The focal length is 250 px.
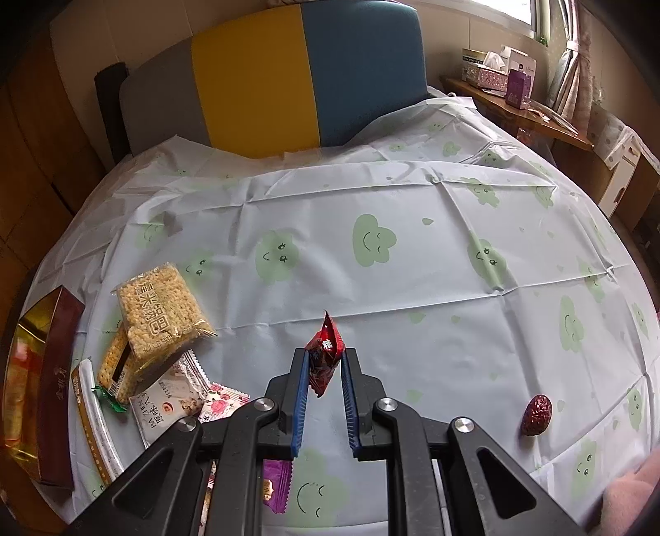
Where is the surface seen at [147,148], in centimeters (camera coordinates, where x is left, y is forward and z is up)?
(67.5, 68.9, 53.6)

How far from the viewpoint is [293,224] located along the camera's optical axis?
27.3 cm

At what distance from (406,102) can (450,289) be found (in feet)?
2.434

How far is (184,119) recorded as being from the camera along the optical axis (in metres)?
0.638

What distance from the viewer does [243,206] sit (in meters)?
0.300

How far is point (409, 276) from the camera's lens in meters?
0.223

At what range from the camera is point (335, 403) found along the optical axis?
171 millimetres

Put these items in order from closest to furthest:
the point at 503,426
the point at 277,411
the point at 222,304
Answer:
the point at 277,411 < the point at 503,426 < the point at 222,304

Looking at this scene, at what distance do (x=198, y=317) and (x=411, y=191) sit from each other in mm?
276

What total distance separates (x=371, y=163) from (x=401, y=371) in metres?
0.285

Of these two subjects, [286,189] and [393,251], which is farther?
[286,189]

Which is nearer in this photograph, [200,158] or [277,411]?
[277,411]

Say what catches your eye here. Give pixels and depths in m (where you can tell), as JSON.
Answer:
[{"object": "red date", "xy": [536, 414]}, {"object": "small red candy packet", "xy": [324, 357], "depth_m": 0.114}, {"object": "cracker pack", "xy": [114, 367], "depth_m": 0.176}, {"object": "purple sachet", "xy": [274, 487], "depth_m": 0.115}, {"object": "yellow rice-crisp pack", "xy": [159, 311], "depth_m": 0.193}, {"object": "wooden shelf", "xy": [516, 107]}]

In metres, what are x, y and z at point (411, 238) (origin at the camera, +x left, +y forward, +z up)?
(-0.090, 0.247, 0.052)

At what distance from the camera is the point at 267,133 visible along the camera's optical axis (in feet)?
2.328

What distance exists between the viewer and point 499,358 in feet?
0.553

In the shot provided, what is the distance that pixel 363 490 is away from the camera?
13.1 cm
